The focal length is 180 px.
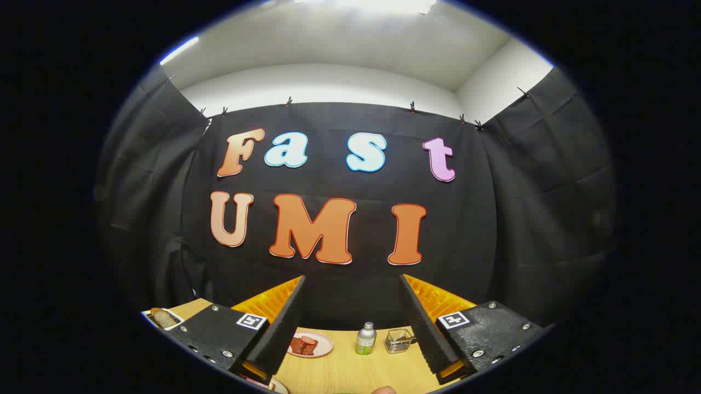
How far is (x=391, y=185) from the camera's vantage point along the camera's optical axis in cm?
82.6

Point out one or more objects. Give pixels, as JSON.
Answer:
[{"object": "pink plate", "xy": [322, 346]}, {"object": "small metal bottle", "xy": [366, 339]}, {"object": "white tray", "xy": [148, 314]}, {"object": "little wire basket", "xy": [398, 340]}, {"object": "wooden table", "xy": [350, 371]}]

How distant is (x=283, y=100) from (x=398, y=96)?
3.298 feet

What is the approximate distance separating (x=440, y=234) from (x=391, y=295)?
0.394m

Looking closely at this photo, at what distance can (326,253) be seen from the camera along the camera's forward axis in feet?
2.381

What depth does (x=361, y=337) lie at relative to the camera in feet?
1.633

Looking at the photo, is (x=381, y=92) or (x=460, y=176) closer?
(x=460, y=176)

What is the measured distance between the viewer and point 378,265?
72.5 cm

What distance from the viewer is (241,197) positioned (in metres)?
0.788

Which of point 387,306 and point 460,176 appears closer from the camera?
point 387,306

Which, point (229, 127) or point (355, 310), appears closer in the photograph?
point (355, 310)

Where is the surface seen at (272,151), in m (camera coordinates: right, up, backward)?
(-0.451, 0.325, -0.862)

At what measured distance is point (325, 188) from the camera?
2.656ft

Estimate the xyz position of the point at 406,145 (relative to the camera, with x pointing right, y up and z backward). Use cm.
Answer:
(27.0, 36.3, -89.3)

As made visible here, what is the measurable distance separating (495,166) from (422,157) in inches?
19.22

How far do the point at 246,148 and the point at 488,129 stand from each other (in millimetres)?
1593

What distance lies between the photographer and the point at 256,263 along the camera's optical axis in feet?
2.329

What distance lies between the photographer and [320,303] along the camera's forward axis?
2.183 ft
